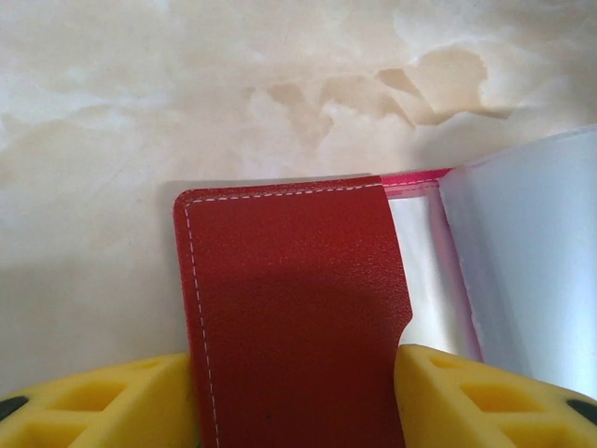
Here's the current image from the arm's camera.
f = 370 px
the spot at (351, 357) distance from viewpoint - 92 millimeters
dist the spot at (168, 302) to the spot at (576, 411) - 86 millimeters
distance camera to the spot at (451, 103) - 118 millimeters
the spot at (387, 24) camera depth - 120 millimeters
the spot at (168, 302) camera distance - 92 millimeters
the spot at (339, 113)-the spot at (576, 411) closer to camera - the spot at (576, 411)
